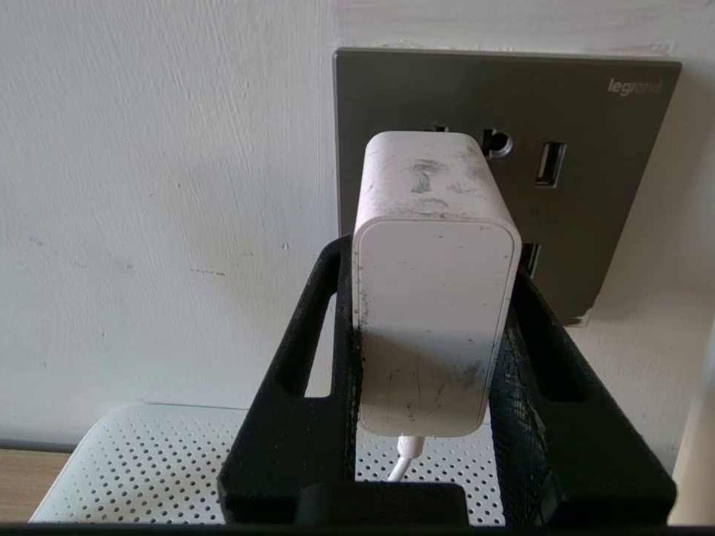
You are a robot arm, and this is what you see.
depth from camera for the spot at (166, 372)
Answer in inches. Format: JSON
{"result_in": 8.9}
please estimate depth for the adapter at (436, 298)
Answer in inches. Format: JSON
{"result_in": 3.6}
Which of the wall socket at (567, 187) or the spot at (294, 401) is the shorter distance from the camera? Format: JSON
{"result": "spot at (294, 401)"}
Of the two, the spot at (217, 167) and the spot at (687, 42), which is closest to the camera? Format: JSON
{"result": "spot at (687, 42)"}
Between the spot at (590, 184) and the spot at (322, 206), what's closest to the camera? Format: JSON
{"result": "spot at (590, 184)"}
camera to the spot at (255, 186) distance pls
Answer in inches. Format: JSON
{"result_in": 6.6}
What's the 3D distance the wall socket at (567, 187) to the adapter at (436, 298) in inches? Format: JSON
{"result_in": 3.1}
